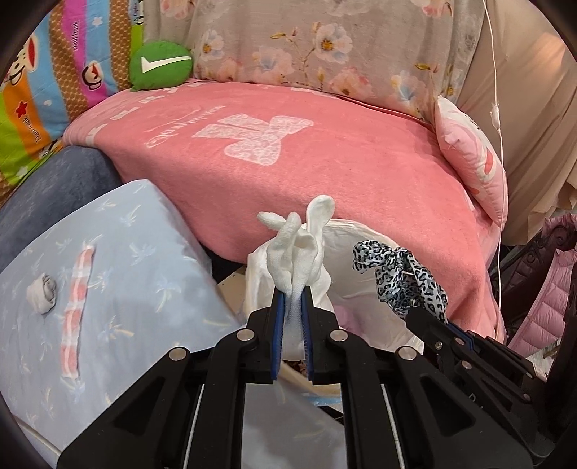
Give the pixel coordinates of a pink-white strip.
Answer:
(78, 314)

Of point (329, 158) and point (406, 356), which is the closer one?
point (406, 356)

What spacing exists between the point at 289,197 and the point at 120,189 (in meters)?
0.354

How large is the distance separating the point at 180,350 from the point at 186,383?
12 millimetres

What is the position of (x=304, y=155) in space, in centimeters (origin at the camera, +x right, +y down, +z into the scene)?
(2.1, -15.7, 41.4)

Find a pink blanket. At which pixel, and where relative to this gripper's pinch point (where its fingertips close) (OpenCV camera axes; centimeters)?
(324,162), offset (5.9, -17.6, 27.7)

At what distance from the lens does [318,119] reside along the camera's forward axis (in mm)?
553

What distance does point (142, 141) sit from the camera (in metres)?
0.402

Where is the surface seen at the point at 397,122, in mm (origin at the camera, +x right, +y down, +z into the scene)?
(375, -412, 664)

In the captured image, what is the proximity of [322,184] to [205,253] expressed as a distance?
12.70 inches

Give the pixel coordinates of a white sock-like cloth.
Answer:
(299, 245)

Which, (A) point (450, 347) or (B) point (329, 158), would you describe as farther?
(B) point (329, 158)

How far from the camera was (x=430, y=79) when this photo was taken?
553 millimetres

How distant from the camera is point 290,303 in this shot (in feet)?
0.384

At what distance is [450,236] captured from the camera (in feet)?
1.082

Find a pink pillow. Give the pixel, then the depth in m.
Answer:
(472, 158), 0.419 m

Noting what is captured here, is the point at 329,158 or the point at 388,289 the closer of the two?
the point at 388,289

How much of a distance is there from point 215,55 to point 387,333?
1213 mm

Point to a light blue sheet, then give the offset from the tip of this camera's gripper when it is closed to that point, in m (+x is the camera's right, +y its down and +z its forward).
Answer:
[144, 252], offset (-0.217, -0.011, 0.140)

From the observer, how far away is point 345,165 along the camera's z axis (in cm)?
41.1

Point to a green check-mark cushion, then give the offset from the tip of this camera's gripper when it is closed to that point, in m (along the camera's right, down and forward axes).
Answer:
(162, 69), offset (-0.641, -0.850, 0.580)

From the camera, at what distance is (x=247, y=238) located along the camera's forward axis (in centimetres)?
43.0

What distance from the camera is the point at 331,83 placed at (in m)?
0.741
